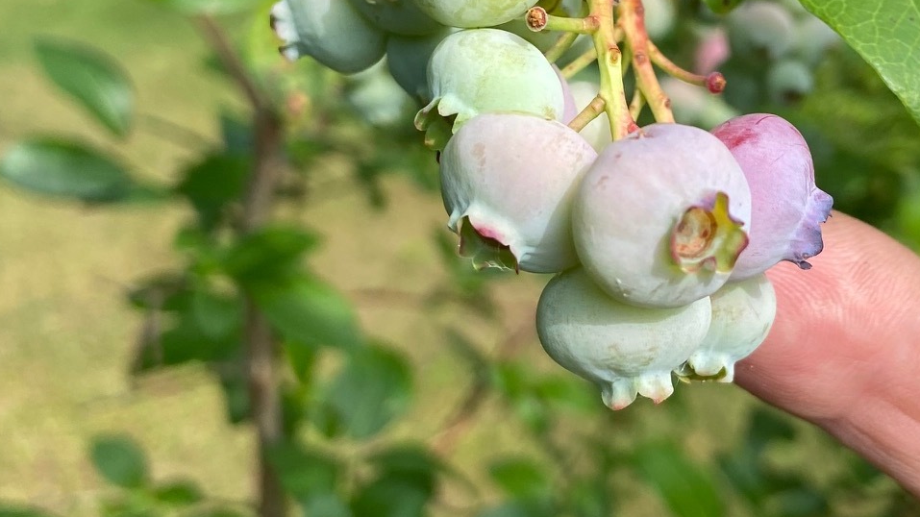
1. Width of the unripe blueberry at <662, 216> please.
Around 1.3 centimetres.
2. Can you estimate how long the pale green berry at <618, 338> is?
Around 1.2 centimetres.
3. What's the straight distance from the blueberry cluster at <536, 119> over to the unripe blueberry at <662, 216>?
Around 1.3 centimetres.
